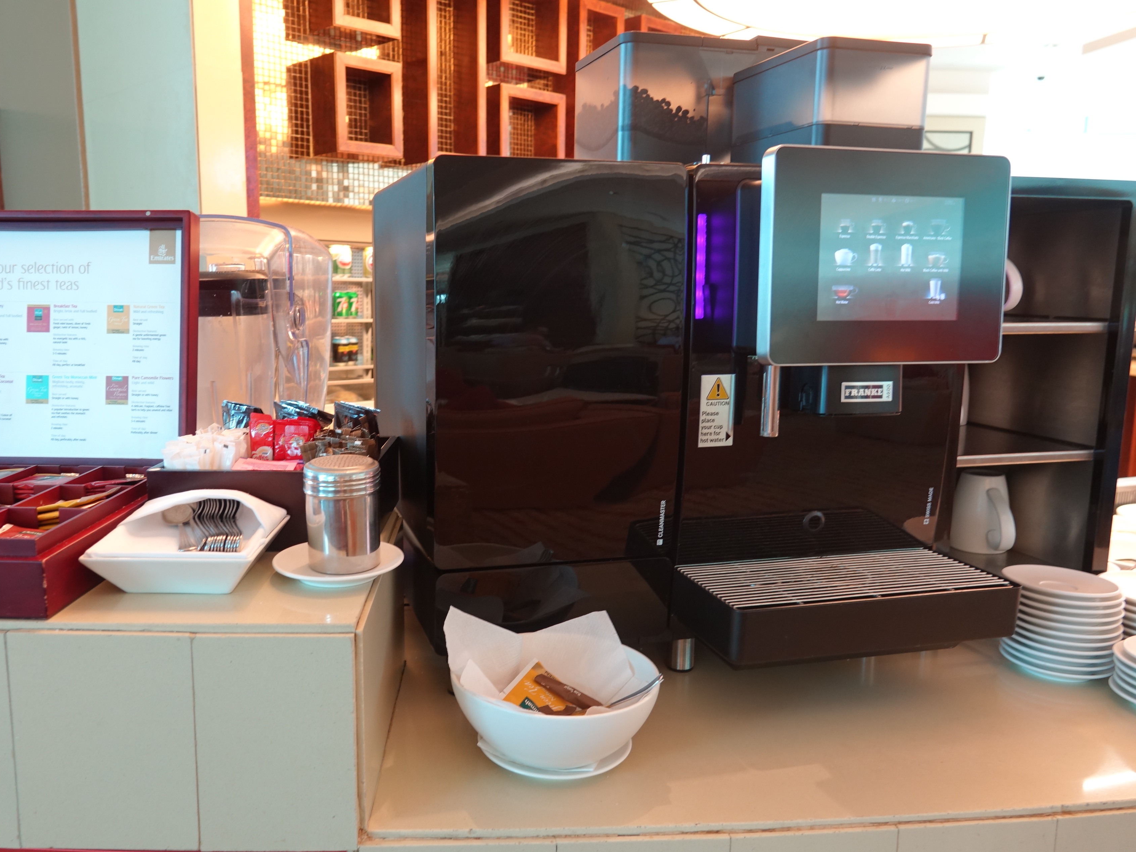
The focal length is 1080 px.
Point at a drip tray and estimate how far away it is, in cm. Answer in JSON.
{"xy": [840, 604], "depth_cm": 107.3}
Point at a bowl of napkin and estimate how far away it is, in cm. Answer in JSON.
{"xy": [565, 663], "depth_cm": 111.5}
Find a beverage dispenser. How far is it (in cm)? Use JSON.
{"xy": [691, 390], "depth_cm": 114.2}
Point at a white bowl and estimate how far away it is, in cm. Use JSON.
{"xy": [558, 731], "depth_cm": 97.3}
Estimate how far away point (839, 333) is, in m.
1.06
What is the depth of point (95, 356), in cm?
119.9
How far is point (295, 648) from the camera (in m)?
0.91
